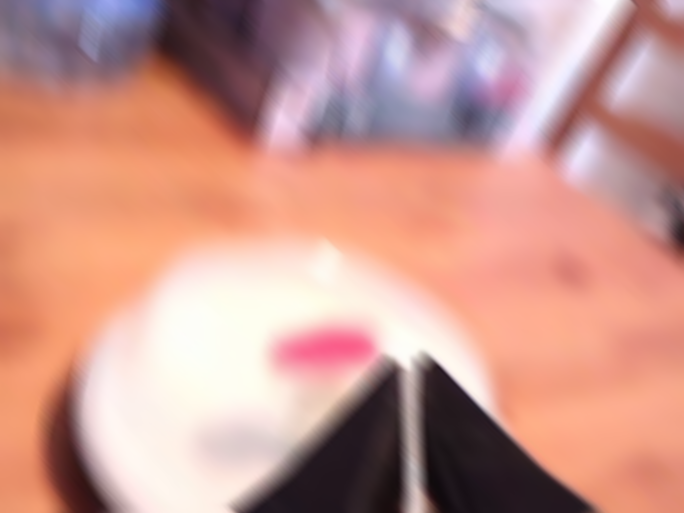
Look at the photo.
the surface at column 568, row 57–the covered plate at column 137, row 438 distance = 36.9in
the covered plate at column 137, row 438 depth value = 14.8in
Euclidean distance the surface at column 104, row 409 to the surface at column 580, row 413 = 11.2in
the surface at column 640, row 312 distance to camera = 26.3in
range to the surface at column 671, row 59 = 41.4in
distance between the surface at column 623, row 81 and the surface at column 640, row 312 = 22.6in
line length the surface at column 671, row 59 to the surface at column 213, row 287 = 31.1in
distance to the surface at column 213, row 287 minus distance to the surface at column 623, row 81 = -26.6in
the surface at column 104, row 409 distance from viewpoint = 14.7in
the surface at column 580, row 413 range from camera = 20.7in
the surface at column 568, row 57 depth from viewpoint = 45.5in
